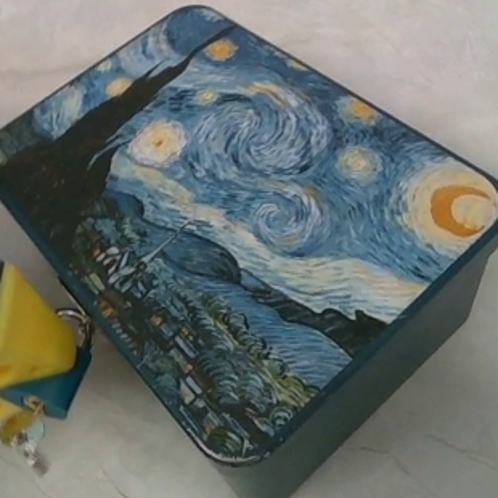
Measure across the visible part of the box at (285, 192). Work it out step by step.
Real span ≈ 12.8 cm
Edge pixels: (111, 340), (381, 112)
Span in the image = √((381 − 111)² + (340 − 112)²) = 353 px
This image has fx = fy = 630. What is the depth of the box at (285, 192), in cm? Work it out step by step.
Depth = focal length × real span ÷ span in the image = 630 × 12.8 ÷ 353 = 22.8 cm
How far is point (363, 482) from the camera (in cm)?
22.9
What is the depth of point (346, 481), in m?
0.230
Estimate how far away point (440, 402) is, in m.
0.241
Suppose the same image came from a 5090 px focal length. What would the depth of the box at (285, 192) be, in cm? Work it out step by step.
Depth = focal length × real span ÷ span in the image = 5090 × 12.8 ÷ 353 = 184.6 cm
